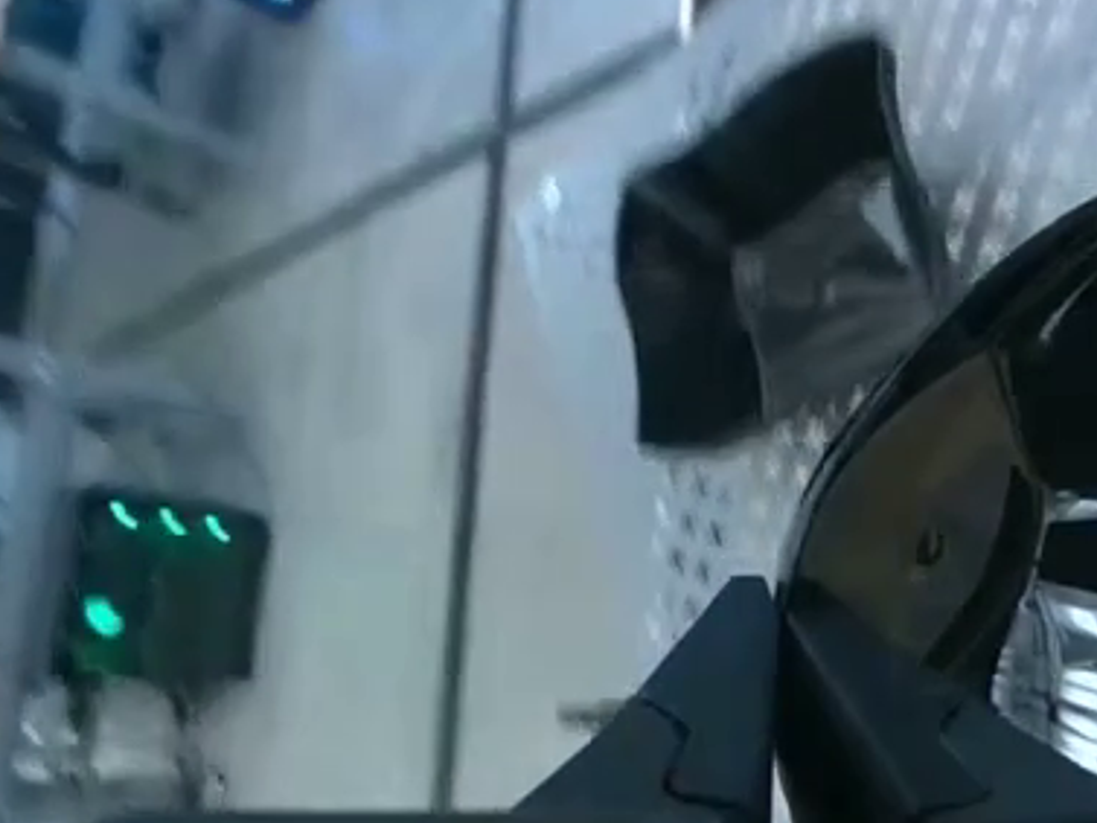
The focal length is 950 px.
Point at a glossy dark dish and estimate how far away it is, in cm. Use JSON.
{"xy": [778, 245], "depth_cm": 26.3}
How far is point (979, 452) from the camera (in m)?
0.119
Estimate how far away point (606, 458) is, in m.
0.305
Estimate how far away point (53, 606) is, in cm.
218.7
